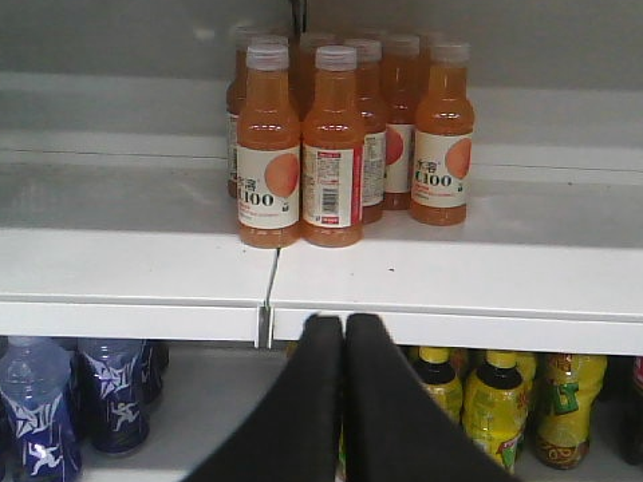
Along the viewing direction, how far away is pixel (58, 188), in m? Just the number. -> 0.801
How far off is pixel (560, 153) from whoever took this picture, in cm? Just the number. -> 85.7
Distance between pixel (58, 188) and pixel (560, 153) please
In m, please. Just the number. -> 0.631
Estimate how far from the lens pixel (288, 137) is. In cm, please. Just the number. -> 62.8
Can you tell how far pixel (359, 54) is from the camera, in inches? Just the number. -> 25.6
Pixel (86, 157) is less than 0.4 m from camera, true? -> no
